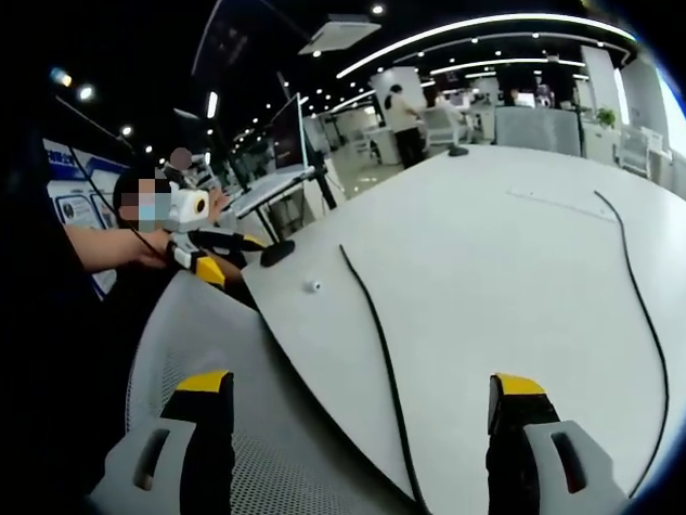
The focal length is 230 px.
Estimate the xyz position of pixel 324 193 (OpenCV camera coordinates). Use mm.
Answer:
(-71, -245, 854)

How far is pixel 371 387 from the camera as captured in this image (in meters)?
0.21

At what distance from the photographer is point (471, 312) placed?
24.1 centimetres

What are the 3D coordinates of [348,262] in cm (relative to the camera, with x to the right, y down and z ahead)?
(1.0, 1.0, 43.4)

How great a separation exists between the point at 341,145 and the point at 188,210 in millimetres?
5713

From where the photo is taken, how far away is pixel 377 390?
0.21 metres

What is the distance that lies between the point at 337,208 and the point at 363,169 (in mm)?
4231

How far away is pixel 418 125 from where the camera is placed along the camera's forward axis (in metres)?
2.96

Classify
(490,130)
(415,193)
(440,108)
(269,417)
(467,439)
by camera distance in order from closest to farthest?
(467,439) → (269,417) → (415,193) → (440,108) → (490,130)

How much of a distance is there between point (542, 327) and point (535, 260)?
127 mm

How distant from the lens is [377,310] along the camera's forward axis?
30.6 cm

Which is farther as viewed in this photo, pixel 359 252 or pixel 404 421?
pixel 359 252

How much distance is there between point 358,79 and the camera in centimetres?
455.3

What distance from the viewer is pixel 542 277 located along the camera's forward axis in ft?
0.75

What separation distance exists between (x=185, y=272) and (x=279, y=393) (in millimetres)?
250

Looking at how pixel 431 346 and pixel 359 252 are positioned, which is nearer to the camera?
pixel 431 346

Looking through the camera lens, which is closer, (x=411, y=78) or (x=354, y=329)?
(x=354, y=329)

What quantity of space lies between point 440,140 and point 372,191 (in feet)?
8.43

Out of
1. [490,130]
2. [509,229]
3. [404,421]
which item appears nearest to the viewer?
[404,421]

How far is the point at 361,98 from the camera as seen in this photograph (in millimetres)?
4834

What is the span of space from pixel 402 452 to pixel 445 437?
41 mm

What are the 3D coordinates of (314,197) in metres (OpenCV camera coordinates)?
(-0.275, -0.579, 2.166)

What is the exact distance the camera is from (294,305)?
1.259ft
